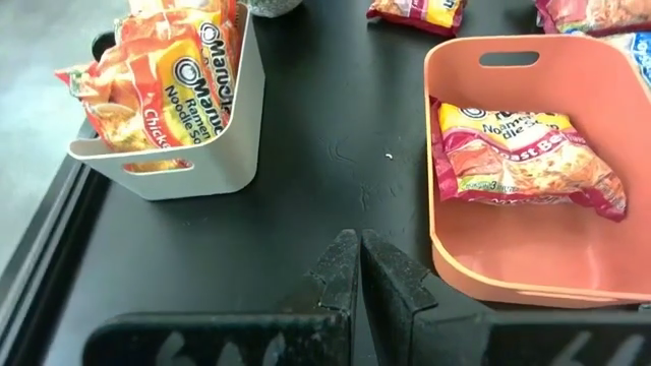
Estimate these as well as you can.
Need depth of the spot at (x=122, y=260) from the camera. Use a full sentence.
The spot at (x=122, y=260) sits 29.3 centimeters from the camera.

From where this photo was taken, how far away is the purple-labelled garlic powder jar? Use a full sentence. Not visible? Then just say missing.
missing

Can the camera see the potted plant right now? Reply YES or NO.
NO

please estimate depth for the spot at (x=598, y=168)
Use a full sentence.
The z-distance from the camera to the spot at (x=598, y=168) is 21.5 centimeters.

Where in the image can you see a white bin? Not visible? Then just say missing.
(x=219, y=153)

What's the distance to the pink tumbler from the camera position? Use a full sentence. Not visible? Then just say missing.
missing

